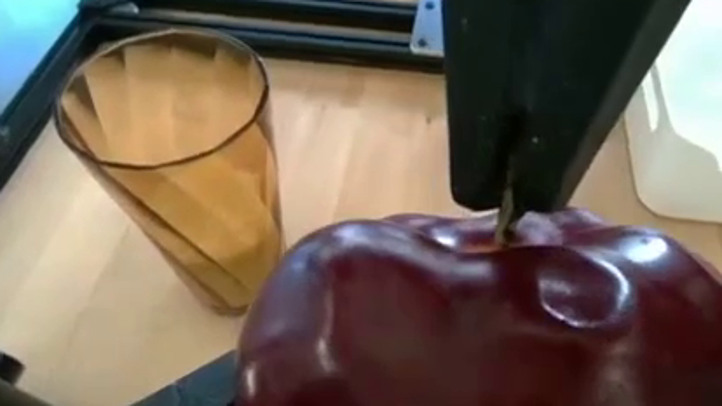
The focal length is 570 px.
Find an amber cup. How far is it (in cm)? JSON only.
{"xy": [161, 112], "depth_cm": 29.0}
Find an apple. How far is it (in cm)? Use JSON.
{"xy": [501, 396], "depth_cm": 5.9}
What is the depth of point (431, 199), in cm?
41.7
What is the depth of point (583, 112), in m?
0.07
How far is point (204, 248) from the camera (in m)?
0.28
